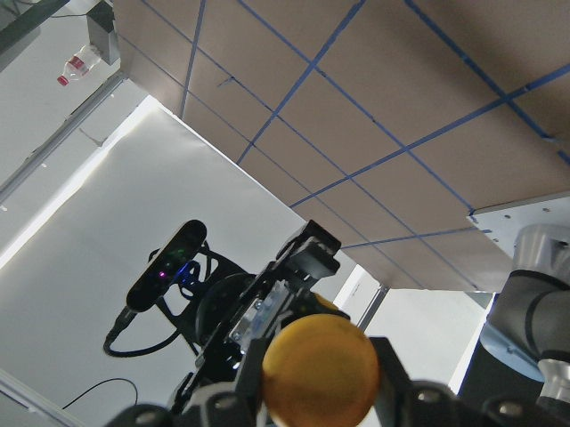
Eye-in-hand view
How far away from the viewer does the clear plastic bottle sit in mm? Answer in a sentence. The estimated depth of the clear plastic bottle from the camera is 1339 mm.
